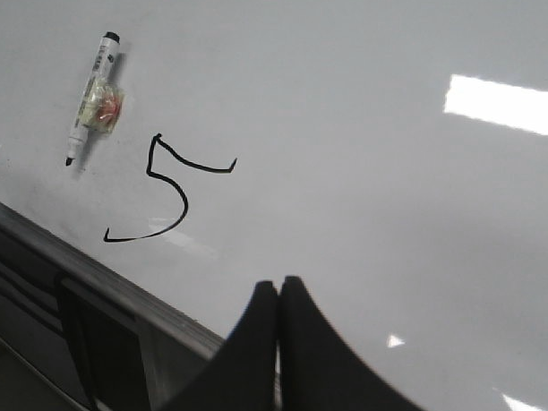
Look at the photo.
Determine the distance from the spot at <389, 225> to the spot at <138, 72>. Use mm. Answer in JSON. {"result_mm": 284}
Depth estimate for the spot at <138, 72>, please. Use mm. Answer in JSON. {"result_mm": 427}
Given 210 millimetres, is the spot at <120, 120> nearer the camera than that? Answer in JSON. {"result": false}
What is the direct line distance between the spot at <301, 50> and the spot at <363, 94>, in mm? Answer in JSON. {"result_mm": 70}
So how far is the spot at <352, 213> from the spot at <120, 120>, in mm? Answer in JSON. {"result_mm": 245}
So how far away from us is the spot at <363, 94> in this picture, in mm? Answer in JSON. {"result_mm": 333}
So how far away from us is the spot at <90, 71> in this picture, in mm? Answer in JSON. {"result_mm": 451}
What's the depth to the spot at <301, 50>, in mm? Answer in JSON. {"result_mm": 362}
